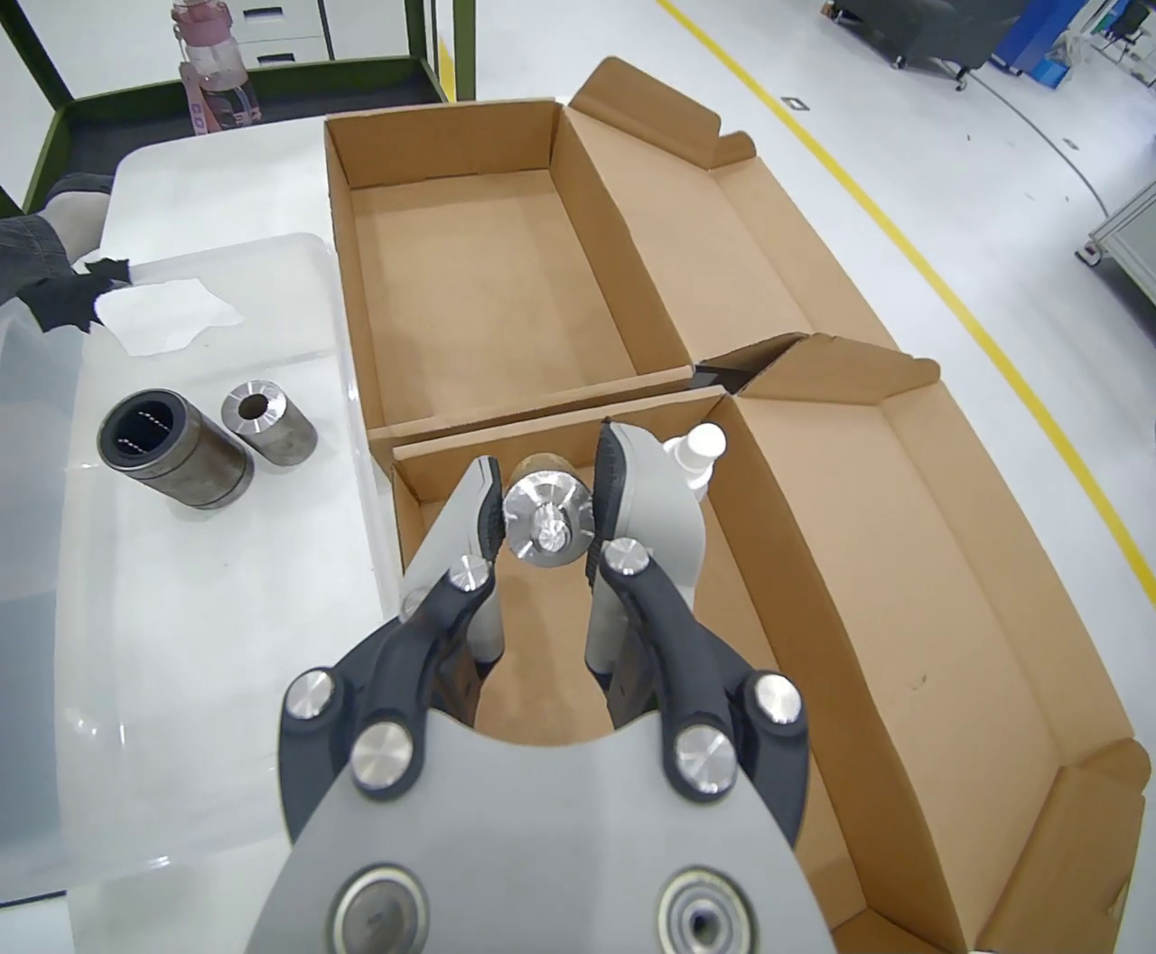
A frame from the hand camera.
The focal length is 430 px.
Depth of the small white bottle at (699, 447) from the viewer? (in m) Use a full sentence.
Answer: Relative to the camera, the small white bottle at (699, 447) sits at a depth of 0.175 meters.
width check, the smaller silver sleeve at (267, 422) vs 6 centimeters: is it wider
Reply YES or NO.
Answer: NO.
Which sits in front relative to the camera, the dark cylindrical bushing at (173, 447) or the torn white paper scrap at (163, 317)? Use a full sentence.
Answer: Between the dark cylindrical bushing at (173, 447) and the torn white paper scrap at (163, 317), the lens is nearest to the dark cylindrical bushing.
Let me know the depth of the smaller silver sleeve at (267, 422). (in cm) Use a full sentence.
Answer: From where the picture was taken, the smaller silver sleeve at (267, 422) is about 25.7 centimeters away.
